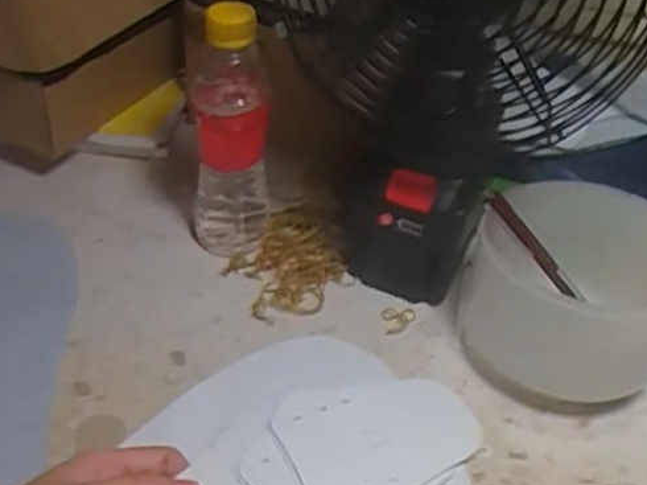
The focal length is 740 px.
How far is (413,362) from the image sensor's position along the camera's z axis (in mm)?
503

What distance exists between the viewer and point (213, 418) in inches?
17.43

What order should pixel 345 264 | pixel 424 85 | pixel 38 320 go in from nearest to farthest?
pixel 424 85 < pixel 38 320 < pixel 345 264

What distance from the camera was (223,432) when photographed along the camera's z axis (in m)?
0.435

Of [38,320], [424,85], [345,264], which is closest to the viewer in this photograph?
[424,85]

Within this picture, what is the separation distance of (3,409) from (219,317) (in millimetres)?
153

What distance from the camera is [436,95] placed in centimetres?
46.2

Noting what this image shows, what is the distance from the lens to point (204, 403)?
45.4cm

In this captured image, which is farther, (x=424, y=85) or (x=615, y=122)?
(x=615, y=122)

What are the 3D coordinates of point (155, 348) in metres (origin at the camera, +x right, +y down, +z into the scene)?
(-0.114, 0.071, 0.492)

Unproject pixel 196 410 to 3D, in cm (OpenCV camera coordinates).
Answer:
(-7.8, 10.2, 45.0)

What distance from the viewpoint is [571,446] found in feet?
1.516

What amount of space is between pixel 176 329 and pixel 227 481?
128 mm

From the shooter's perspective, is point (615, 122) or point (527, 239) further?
point (615, 122)

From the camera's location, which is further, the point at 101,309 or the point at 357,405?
the point at 101,309

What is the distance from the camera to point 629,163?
61.7cm

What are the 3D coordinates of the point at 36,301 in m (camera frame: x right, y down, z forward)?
(-0.208, 0.043, 0.521)

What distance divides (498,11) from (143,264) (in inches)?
12.27

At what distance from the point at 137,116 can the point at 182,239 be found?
0.535 ft

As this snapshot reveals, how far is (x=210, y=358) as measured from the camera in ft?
1.608

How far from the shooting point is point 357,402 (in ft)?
1.513

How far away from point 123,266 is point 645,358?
35.7 centimetres

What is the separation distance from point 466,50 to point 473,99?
0.038 metres
